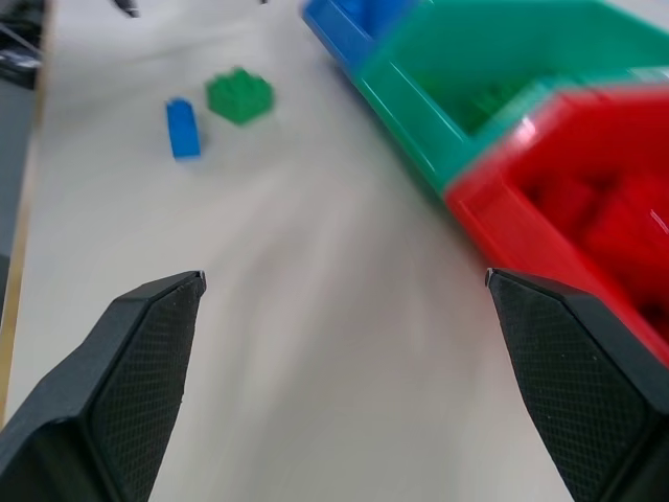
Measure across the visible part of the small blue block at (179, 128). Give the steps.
True span ≈ 1.4 cm
Endpoints: (169, 130), (195, 126)
Span in pixels = √((195 - 169)² + (130 - 126)²) = 26 px
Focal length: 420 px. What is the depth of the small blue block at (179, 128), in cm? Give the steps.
Depth = focal length × true span / span in pixels = 420 × 1.4 / 26 = 22.6 cm
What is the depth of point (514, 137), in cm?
17.8
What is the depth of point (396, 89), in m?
0.238
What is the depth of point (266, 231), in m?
0.212
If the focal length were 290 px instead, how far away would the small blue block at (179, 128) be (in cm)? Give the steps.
Depth = focal length × true span / span in pixels = 290 × 1.4 / 26 = 15.6 cm
